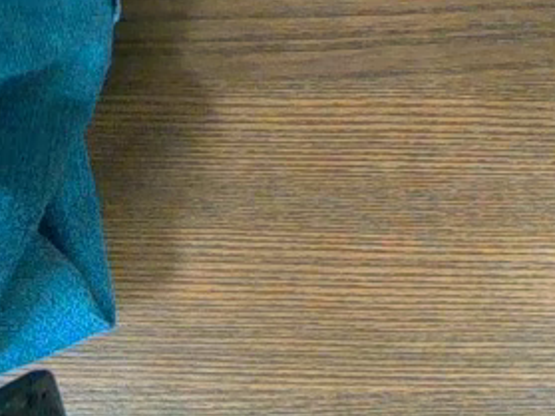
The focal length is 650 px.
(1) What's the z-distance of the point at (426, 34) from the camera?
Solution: 21.1 cm
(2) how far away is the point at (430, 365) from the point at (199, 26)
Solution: 13.6 cm
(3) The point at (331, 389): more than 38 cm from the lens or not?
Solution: No
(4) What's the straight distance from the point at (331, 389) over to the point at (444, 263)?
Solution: 5.5 cm
